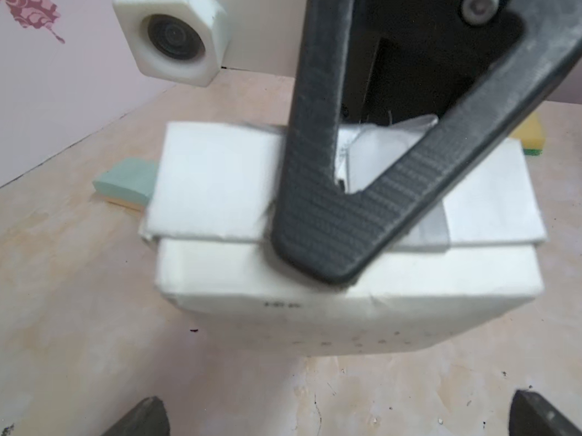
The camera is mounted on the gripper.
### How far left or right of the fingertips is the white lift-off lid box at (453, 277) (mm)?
Should be 22 mm to the right.

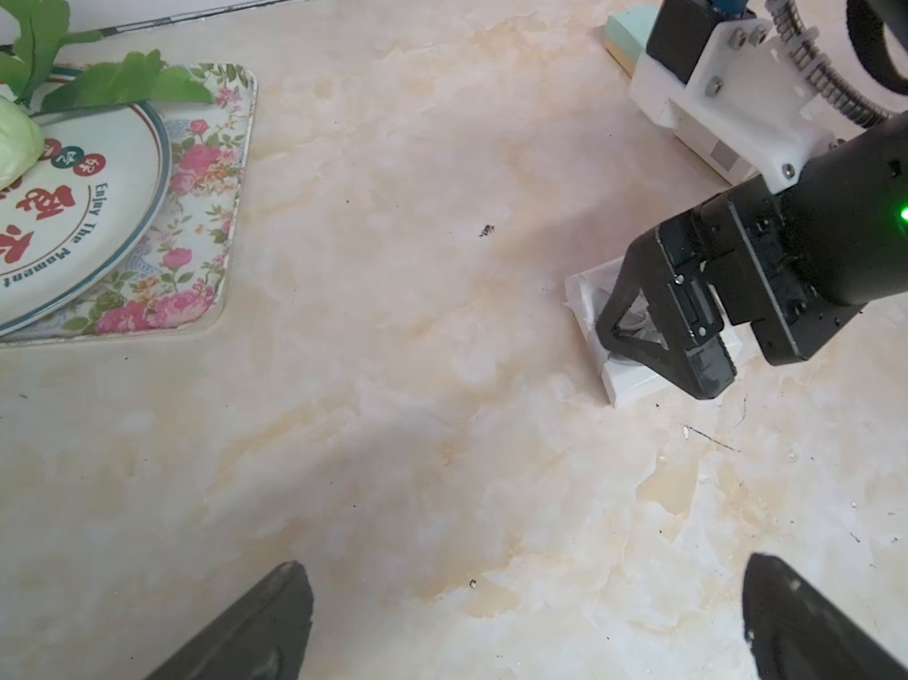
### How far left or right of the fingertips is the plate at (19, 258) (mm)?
Should be 290 mm to the left.

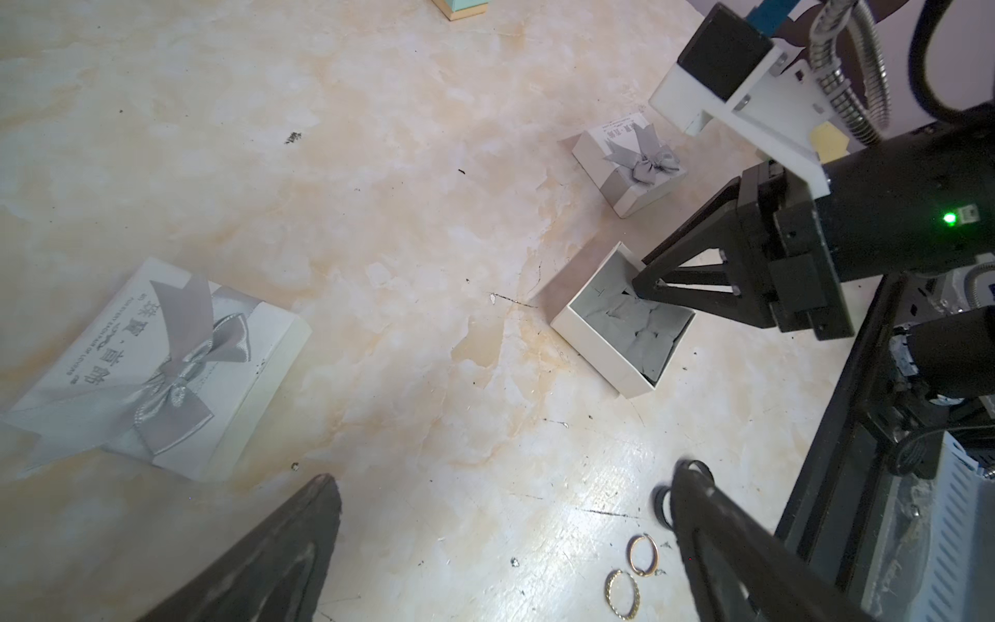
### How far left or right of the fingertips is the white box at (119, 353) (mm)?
Should be 162 mm to the left.

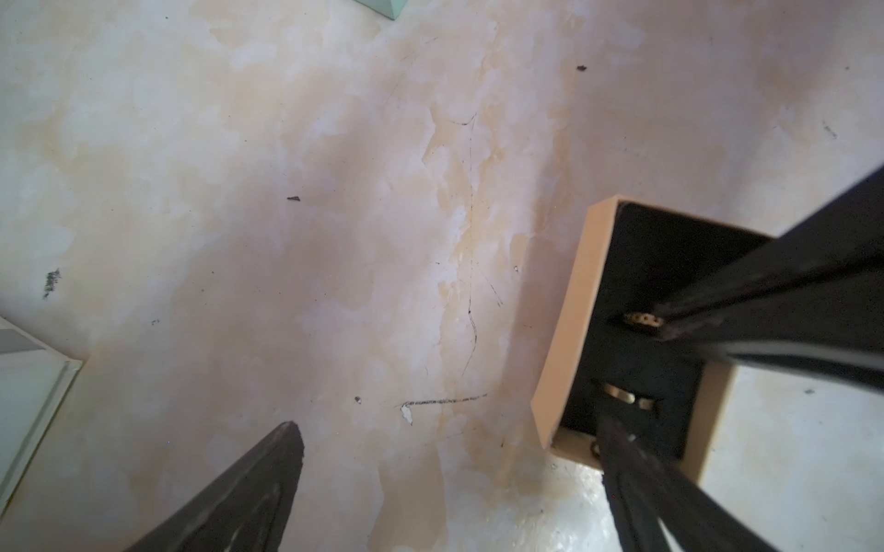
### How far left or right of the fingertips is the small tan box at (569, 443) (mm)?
Should be 41 mm to the right.

